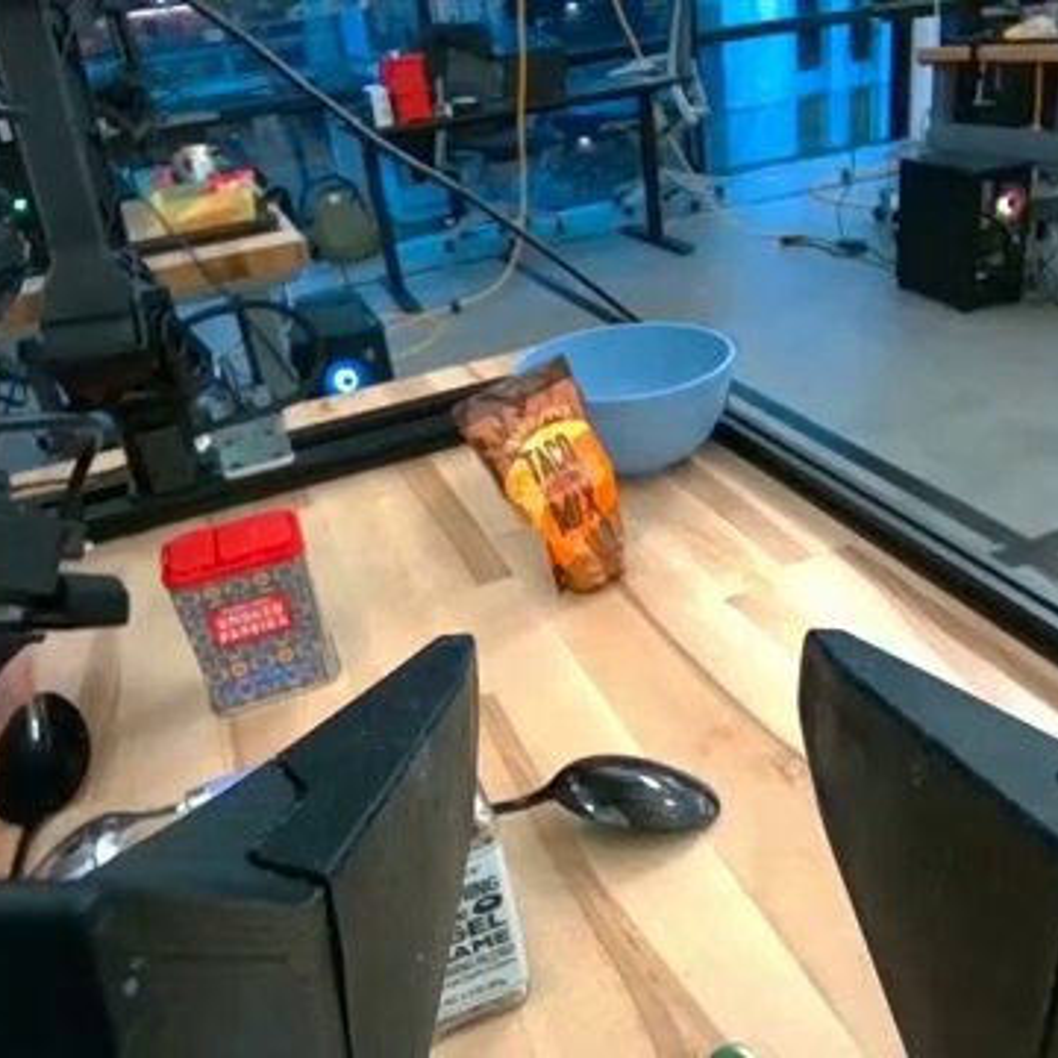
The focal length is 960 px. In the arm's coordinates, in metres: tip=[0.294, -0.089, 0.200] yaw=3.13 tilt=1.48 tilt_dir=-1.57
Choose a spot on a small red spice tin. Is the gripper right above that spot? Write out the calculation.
Small red spice tin: at (236, 574)
Going straight down, the gripper lands: below the image
Gap right in the image ≈ -0.187 m
Gap up in the image ≈ 0.298 m
Image right, in the arm's axes = (cos(yaw), sin(yaw)) = (cos(3.13), sin(3.13)) = (-1.000, 0.012)
Image up, in the arm's axes = (-sin(yaw), cos(yaw)) = (-0.012, -1.000)
Move = gap right × image right + gap up × image up = -0.187 × (-1.000, 0.012) + 0.298 × (-0.012, -1.000) = (0.183, -0.300) m
New position = tip + move = (0.294, -0.089) + (0.183, -0.300) = (0.477, -0.389) m
Distance to move = √(0.183² + (-0.300)²) = 0.351 m
Lined up (within 0.02 m)? 0.351 ≥ 0.02, so no
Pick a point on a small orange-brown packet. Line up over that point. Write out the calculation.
Small orange-brown packet: at (524, 424)
Going straight down, the gripper lands: below the image
Gap right in the image ≈ -0.052 m
Gap up in the image ≈ 0.390 m
Image right, in the arm's axes = (cos(yaw), sin(yaw)) = (cos(3.13), sin(3.13)) = (-1.000, 0.012)
Image up, in the arm's axes = (-sin(yaw), cos(yaw)) = (-0.012, -1.000)
Move = gap right × image right + gap up × image up = -0.052 × (-1.000, 0.012) + 0.390 × (-0.012, -1.000) = (0.047, -0.391) m
New position = tip + move = (0.294, -0.089) + (0.047, -0.391) = (0.341, -0.480) m
Distance to move = √(0.047² + (-0.391)²) = 0.394 m
Lined up before moving (within 0.02 m)? 0.394 ≥ 0.02, so no
